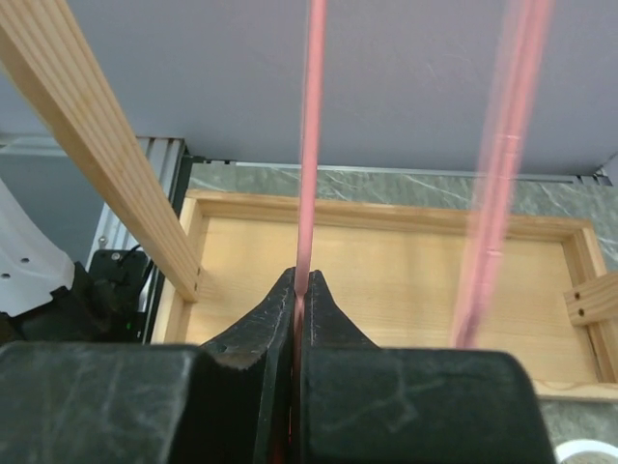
Query: Along the viewing direction, how far away is pixel column 428, row 136? Report lengths in cm. Digits only.
Result: 59.2
Query: What depth does the camera see pixel column 480, row 58 at? Report lengths in cm. Digits only.
Result: 46.8
Query: I'm wondering how far pixel column 5, row 197 is from pixel column 24, row 88. Report lengths in cm. Digits only.
Result: 18.3
Query: please estimate depth for pixel column 24, row 88
Report lengths in cm. Digits only.
Result: 17.1
Query: which is nearer, pixel column 387, row 72 or pixel column 5, row 197
Result: pixel column 5, row 197
